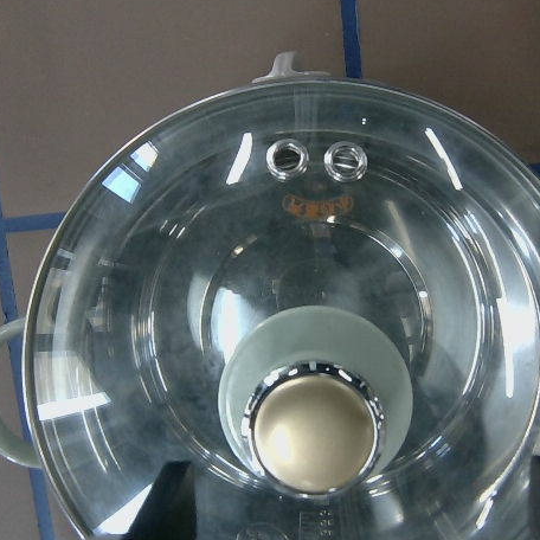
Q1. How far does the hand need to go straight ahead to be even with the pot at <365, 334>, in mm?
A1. 30

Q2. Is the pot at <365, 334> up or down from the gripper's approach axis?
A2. up

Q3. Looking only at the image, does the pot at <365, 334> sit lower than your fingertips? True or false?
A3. False

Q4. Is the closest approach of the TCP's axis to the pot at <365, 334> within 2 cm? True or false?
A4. False

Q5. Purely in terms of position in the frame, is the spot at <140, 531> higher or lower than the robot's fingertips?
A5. Lower

